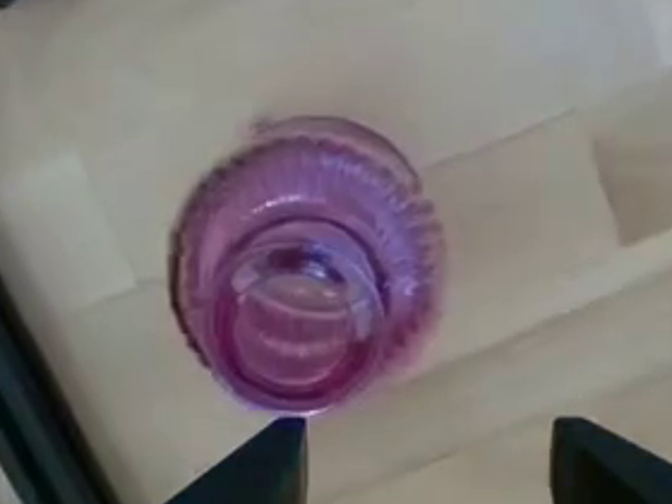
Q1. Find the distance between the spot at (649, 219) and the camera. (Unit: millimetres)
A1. 247 millimetres

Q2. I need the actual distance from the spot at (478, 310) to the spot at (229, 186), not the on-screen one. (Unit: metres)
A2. 0.123 metres

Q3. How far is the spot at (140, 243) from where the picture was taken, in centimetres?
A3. 25.0 centimetres

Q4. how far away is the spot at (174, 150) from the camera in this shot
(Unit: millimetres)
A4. 245 millimetres

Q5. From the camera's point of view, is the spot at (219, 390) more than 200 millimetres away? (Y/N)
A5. Y

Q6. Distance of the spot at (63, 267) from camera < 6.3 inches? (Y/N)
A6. N

